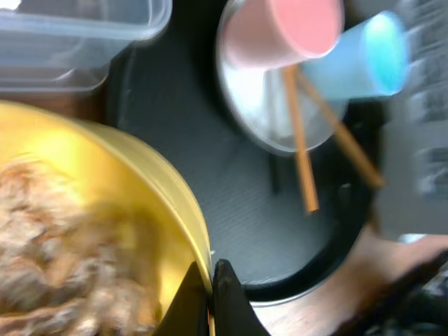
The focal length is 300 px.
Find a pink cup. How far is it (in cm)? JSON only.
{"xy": [282, 33], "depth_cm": 21.7}
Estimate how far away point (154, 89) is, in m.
0.26
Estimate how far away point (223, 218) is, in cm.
29.5
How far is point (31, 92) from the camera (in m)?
0.21
